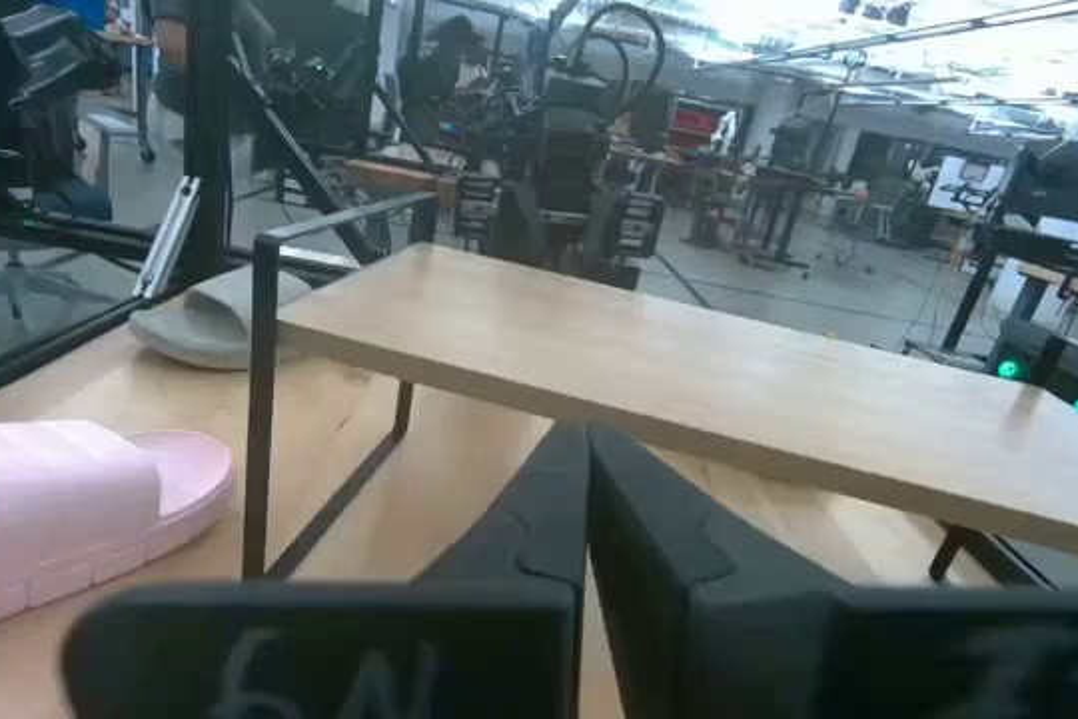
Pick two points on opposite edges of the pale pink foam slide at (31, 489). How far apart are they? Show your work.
Real size ≈ 8.3 cm
Edges: (7, 424), (69, 593)
Size in pixels = √((69 - 7)² + (593 - 424)²) = 180 px
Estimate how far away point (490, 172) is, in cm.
54.9
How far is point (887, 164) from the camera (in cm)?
387.4
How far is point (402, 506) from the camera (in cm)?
40.7
